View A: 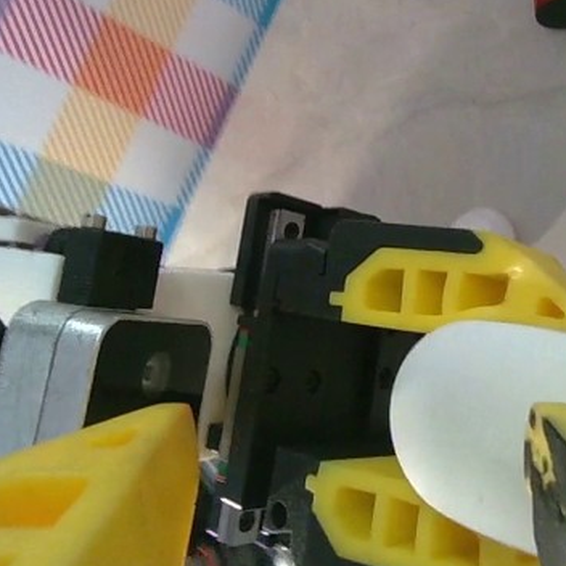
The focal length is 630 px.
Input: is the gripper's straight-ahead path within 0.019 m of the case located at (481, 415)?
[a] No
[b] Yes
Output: [a] No
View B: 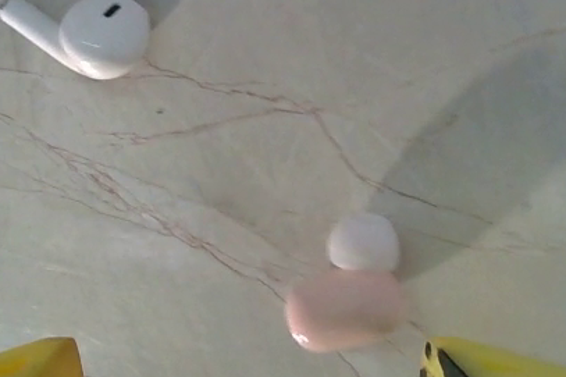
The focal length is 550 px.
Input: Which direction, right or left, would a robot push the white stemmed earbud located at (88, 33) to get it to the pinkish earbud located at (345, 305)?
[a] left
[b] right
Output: [b] right
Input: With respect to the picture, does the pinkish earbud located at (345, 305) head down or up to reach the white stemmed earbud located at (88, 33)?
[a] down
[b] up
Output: [b] up
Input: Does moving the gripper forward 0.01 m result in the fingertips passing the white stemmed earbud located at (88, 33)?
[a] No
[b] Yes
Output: [a] No
